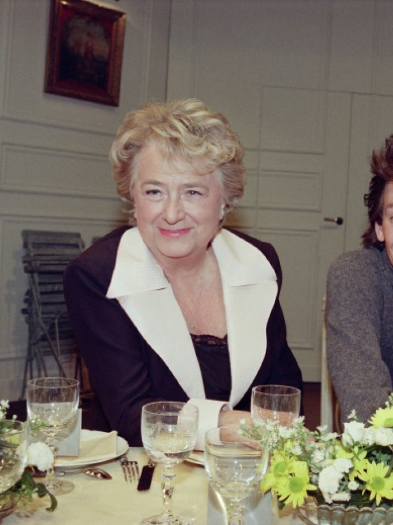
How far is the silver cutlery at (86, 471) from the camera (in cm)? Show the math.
Edges: (56, 470), (112, 476)
Actual size across the line of sight: about 9.8 cm
Size in the image = sqrt((112 - 56)^2 + (476 - 470)^2) = 56 px
Focal length: about 760 px
Distance = focal length * actual size / size in the image = 760 * 9.8 / 56 = 133.0 cm
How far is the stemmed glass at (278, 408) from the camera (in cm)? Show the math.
Edges: (250, 405), (300, 405)
Actual size across the line of sight: about 8.2 cm
Size in the image = 300 - 250 = 50 px
Distance = focal length * actual size / size in the image = 760 * 8.2 / 50 = 124.6 cm
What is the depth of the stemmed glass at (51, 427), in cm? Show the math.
Edges: (52, 377), (52, 493)
Actual size across the line of sight: about 19.4 cm
Size in the image = 493 - 377 = 116 px
Distance = focal length * actual size / size in the image = 760 * 19.4 / 116 = 127.1 cm
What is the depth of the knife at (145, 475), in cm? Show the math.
Edges: (149, 462), (142, 491)
Actual size across the line of sight: about 5.0 cm
Size in the image = sqrt((149 - 142)^2 + (491 - 462)^2) = 30 px
Distance = focal length * actual size / size in the image = 760 * 5.0 / 30 = 126.7 cm
